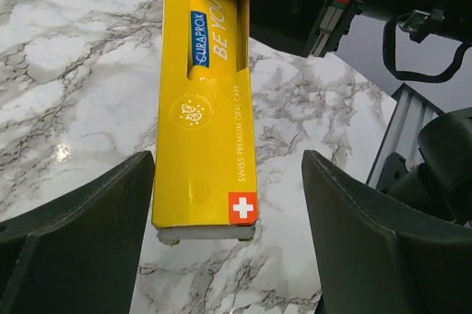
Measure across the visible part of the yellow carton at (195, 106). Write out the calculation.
Actual size ≈ 3.5 cm
Endpoints: (159, 105), (251, 110)
Apparent size = sqrt((251 - 159)^2 + (110 - 105)^2) = 92 px
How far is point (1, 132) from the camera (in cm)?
27.5
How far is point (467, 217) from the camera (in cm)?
31.9
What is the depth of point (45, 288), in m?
0.069
